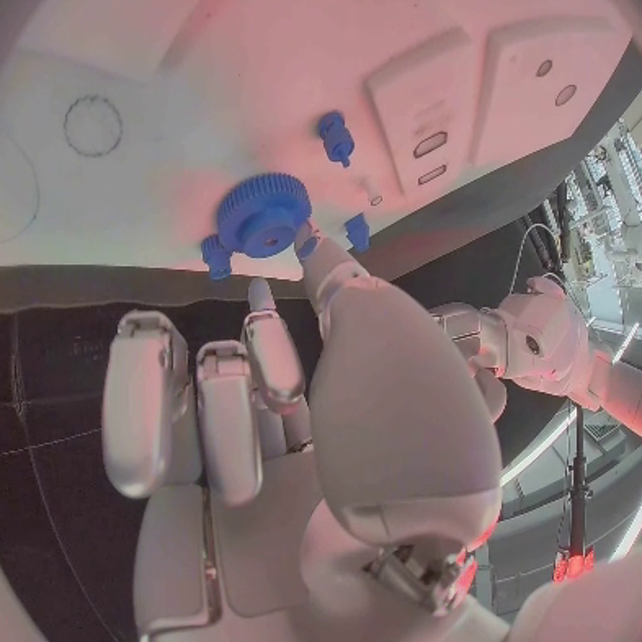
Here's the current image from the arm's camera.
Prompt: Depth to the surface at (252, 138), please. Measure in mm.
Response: 84

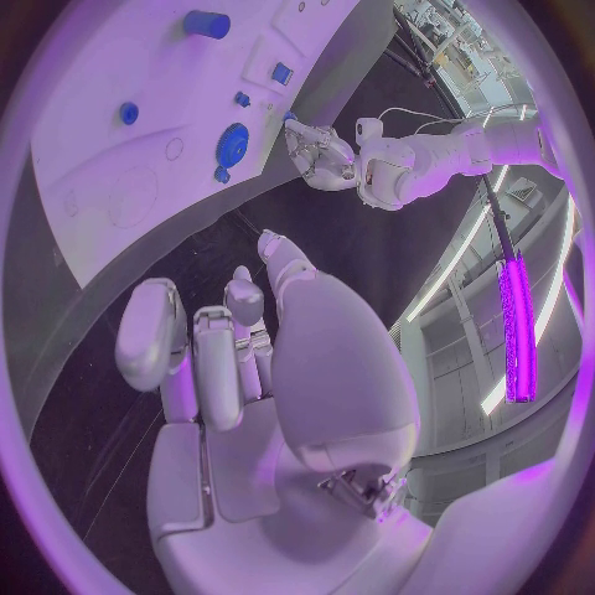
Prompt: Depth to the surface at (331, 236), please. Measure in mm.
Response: 973

